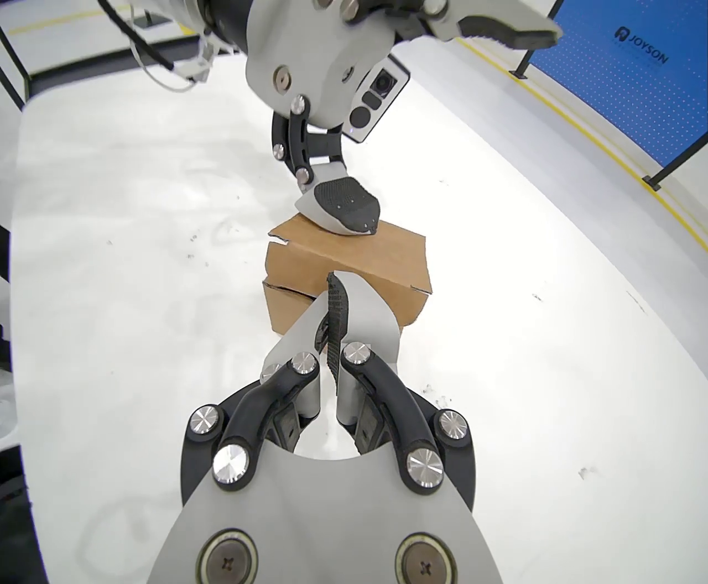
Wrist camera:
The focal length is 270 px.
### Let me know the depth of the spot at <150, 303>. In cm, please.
22.4cm

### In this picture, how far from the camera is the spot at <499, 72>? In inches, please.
80.0in

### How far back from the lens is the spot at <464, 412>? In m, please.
0.209m

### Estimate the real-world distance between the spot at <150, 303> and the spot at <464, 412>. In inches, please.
10.8in

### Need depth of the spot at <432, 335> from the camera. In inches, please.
9.3in

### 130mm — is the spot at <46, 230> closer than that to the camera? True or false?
false

